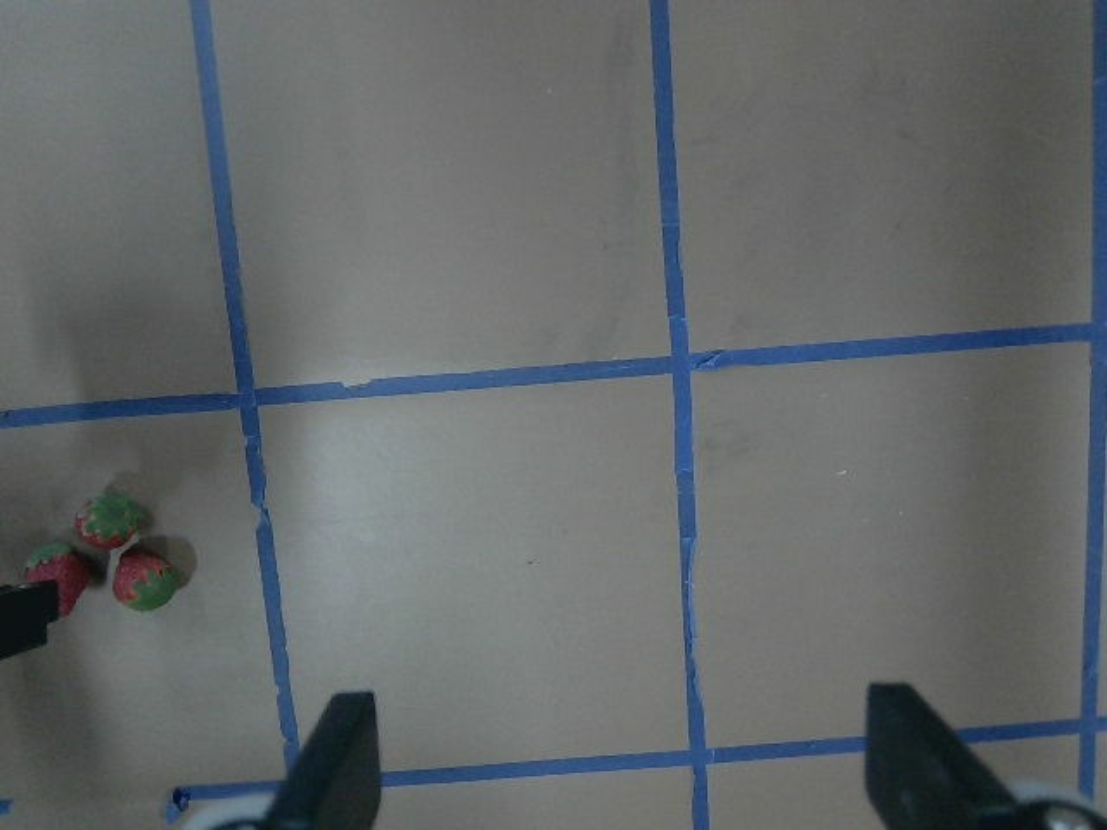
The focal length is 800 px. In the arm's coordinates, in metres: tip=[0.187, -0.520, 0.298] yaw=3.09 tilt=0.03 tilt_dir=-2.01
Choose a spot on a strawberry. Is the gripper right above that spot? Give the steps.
Strawberry: at (56, 562)
Spot straight below the gripper: (577, 477)
Offset right in the picture ≈ -0.287 m
Offset up in the picture ≈ -0.038 m
Picture right, in the arm's axes = (cos(yaw), sin(yaw)) = (cos(3.09), sin(3.09)) = (-0.999, 0.052)
Picture up, in the arm's axes = (-sin(yaw), cos(yaw)) = (-0.052, -0.999)
Move = offset right × picture right + offset up × picture up = -0.287 × (-0.999, 0.052) + (-0.038) × (-0.052, -0.999) = (0.289, 0.023) m
New position = tip + move = (0.187, -0.520) + (0.289, 0.023) = (0.476, -0.497) m
Distance to move = √(0.289² + 0.023²) = 0.290 m
Lined up (within 0.02 m)? 0.290 ≥ 0.02, so no
